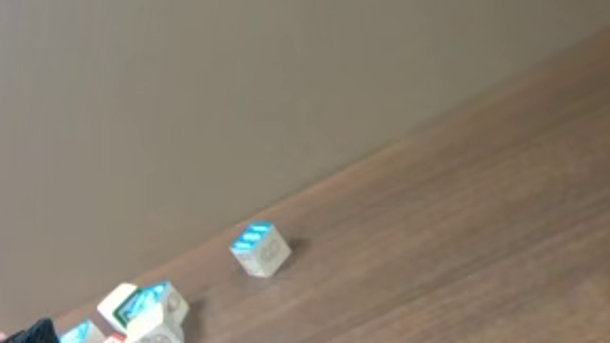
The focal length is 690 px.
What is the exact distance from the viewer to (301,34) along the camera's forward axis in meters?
0.601

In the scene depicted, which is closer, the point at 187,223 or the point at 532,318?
the point at 532,318

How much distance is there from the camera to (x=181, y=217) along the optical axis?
2.241ft

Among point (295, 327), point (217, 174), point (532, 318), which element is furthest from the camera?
point (217, 174)

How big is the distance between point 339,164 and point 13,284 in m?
0.342

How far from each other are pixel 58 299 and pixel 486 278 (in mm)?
479

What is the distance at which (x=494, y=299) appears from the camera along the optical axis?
385 mm

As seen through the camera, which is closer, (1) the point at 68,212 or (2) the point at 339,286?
(2) the point at 339,286

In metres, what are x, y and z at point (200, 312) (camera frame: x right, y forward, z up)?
(-0.080, 0.568, -0.110)

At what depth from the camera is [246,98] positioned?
62.9 cm

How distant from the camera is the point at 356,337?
0.430m

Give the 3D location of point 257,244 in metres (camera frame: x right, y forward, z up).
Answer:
(-0.035, 0.548, -0.056)

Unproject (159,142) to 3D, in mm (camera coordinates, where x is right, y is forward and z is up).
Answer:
(-130, 651, 28)

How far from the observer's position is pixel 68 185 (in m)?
0.672

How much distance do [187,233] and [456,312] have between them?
357 mm

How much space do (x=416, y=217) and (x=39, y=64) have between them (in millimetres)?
356

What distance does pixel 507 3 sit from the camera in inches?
22.86

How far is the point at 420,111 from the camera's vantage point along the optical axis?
0.627 meters

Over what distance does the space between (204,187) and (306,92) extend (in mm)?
135

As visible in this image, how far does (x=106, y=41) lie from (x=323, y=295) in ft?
0.971

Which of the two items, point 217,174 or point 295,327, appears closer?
point 295,327

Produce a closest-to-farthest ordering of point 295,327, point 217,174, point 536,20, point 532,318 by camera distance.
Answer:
1. point 532,318
2. point 295,327
3. point 536,20
4. point 217,174

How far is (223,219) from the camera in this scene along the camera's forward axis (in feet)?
2.240
